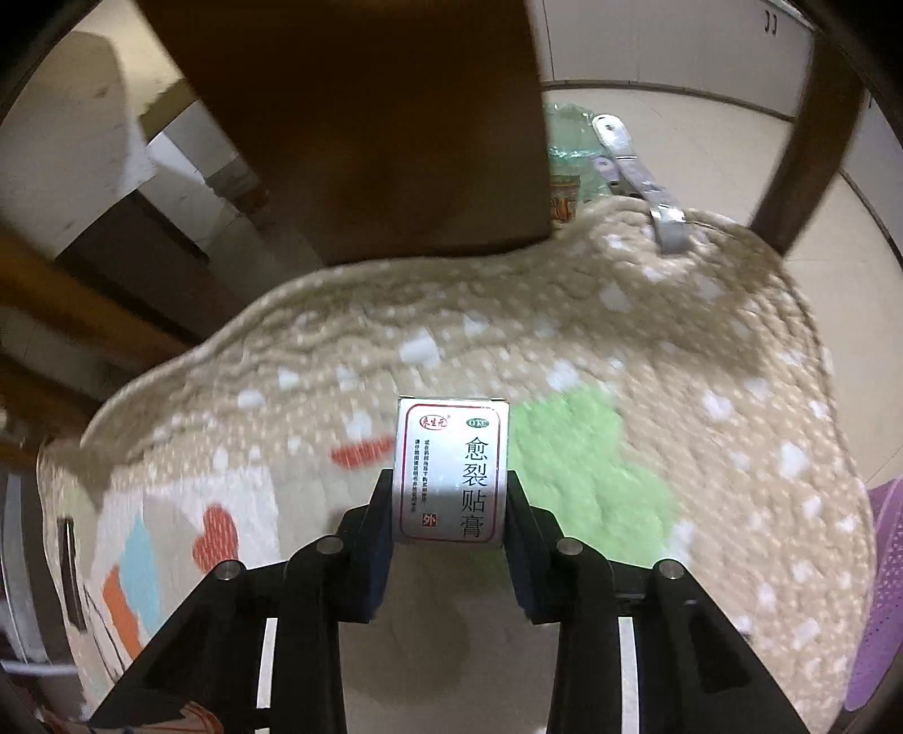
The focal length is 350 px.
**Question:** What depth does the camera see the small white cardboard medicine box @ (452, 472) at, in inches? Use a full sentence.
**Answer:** Measured from the camera, the small white cardboard medicine box @ (452, 472) is 3.9 in away.

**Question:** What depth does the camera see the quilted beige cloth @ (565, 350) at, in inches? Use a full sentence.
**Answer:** Measured from the camera, the quilted beige cloth @ (565, 350) is 5.8 in away.

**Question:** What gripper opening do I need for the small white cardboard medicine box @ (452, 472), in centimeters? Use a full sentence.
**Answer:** To grasp the small white cardboard medicine box @ (452, 472), the gripper must open about 3.2 cm.

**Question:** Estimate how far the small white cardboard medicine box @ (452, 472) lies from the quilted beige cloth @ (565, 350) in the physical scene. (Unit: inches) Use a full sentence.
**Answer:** The estimated distance from the small white cardboard medicine box @ (452, 472) to the quilted beige cloth @ (565, 350) is 3.2 in.

